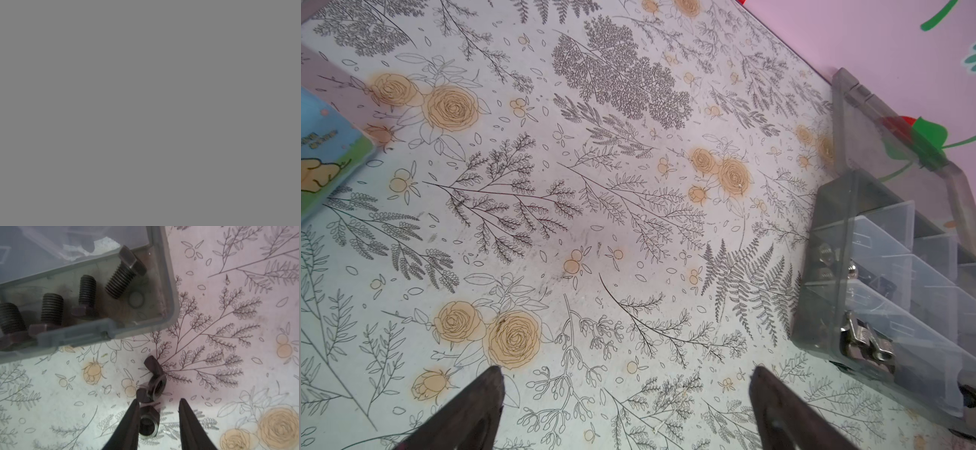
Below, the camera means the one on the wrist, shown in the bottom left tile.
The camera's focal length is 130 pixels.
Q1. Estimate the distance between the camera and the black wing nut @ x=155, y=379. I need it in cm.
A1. Approximately 9.8 centimetres

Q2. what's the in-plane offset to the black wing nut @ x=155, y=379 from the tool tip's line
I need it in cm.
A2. 0.2 centimetres left / 1.4 centimetres up

